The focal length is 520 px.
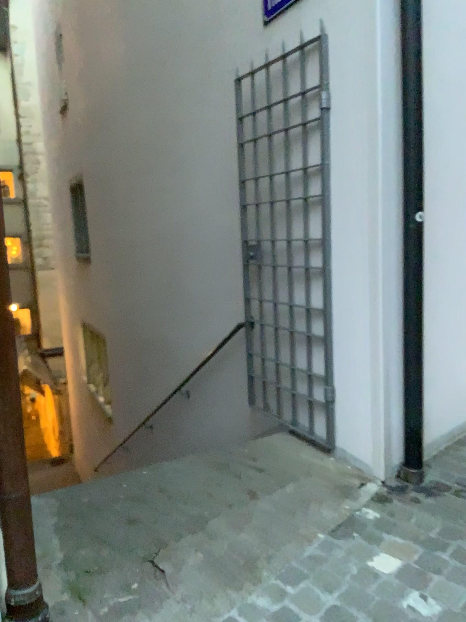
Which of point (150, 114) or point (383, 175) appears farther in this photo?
point (150, 114)

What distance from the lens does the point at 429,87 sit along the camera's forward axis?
2559 mm

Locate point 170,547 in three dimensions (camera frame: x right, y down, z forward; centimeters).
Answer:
(-24, 96, 206)

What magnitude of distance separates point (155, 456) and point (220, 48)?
333cm

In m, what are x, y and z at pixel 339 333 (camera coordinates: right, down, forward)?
(0.56, 0.15, 2.68)

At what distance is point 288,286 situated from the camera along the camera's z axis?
3.10 metres

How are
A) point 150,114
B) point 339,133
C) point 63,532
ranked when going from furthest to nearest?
point 150,114
point 339,133
point 63,532

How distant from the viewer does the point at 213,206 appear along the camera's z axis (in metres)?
4.06

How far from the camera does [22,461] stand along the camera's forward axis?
1.28 m

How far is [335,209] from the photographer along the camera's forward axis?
2.62 meters

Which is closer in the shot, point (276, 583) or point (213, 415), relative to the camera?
point (276, 583)

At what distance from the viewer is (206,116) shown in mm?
4020

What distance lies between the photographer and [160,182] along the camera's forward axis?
16.2 feet

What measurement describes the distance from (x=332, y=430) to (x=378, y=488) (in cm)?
48

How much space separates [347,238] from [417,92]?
0.70 metres

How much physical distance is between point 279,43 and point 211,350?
239 cm

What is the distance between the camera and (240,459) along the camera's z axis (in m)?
2.81

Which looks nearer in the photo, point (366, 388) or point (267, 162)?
point (366, 388)

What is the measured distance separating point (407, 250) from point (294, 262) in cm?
84

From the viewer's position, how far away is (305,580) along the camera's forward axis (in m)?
1.82

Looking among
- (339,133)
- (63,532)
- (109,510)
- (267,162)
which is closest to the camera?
(63,532)

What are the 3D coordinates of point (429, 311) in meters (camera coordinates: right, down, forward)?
(0.97, 0.03, 2.57)

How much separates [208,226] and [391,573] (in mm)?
2915
